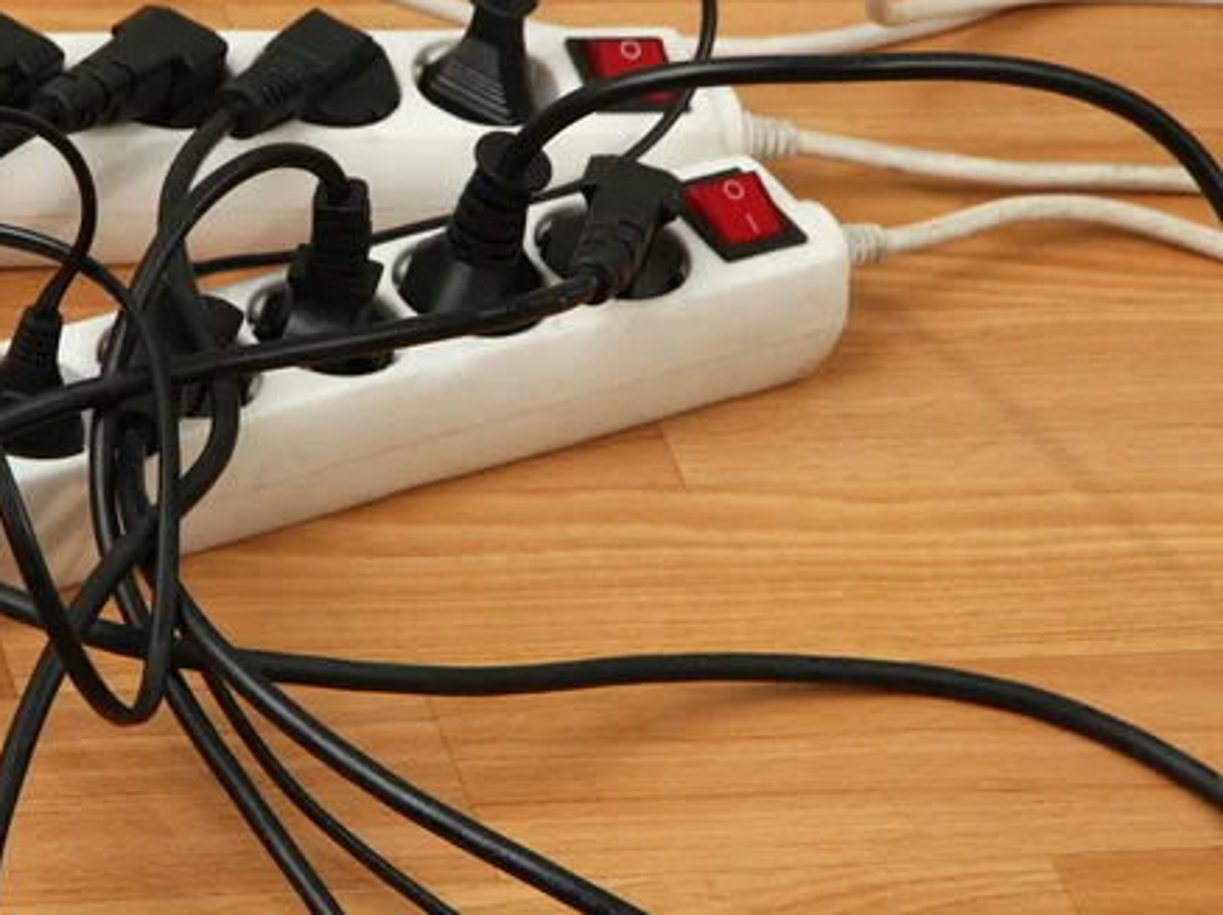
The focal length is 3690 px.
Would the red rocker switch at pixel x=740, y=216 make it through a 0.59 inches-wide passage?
nope
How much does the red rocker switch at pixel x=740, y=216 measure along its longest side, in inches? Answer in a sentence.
The true length of the red rocker switch at pixel x=740, y=216, not its pixel size, is 1.5 inches.
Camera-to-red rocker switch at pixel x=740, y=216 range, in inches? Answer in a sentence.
The red rocker switch at pixel x=740, y=216 has a depth from the camera of 44.8 inches.
